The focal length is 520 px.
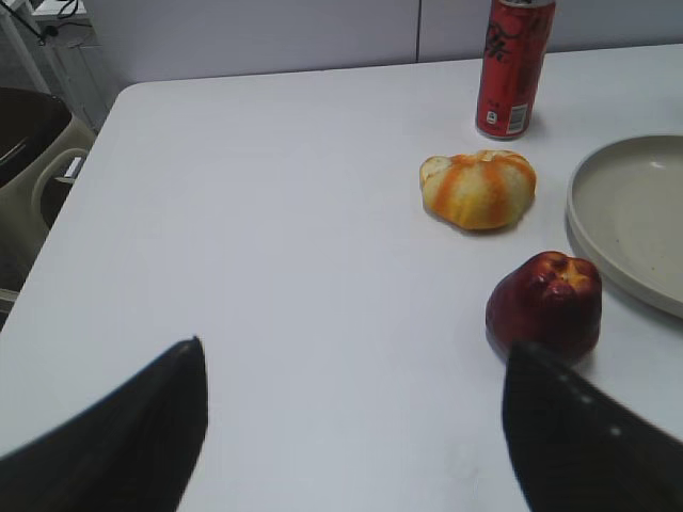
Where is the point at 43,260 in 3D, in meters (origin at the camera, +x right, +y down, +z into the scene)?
(-0.261, 0.019, 0.464)

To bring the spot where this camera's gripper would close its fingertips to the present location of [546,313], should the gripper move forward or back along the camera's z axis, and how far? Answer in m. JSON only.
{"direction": "forward", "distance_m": 0.208}

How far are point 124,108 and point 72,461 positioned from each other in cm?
63.4

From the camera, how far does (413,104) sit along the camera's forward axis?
1.982 ft

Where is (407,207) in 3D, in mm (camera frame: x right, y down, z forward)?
(60, -29, 484)

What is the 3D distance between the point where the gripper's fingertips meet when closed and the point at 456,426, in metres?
0.246

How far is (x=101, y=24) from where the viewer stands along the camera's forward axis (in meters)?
0.626

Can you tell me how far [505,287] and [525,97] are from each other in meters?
0.243

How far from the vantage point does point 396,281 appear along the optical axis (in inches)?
16.69

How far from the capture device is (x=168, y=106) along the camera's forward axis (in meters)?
0.633

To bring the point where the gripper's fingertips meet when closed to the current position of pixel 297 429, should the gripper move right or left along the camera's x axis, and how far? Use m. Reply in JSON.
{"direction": "left", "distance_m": 0.031}

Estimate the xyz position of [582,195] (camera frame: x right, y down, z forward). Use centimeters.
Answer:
(20.8, -3.7, 45.7)

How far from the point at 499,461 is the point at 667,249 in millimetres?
234

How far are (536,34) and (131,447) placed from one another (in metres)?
0.493

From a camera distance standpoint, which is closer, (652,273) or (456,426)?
(456,426)

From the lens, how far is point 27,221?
0.910 m

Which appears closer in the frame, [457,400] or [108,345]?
[457,400]

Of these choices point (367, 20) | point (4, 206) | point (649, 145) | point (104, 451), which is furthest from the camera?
point (4, 206)

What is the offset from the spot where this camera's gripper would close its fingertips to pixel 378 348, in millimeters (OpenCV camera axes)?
(24, 48, 261)

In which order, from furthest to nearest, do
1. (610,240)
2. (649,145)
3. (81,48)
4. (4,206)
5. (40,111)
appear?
(81,48), (40,111), (4,206), (649,145), (610,240)

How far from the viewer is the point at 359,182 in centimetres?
51.3

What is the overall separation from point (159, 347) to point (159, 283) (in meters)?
0.064

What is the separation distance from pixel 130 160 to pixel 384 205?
0.913 ft

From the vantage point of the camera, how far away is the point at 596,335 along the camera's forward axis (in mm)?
340

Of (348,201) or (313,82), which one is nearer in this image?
(348,201)

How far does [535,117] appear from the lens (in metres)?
0.571

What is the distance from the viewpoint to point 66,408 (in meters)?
0.363
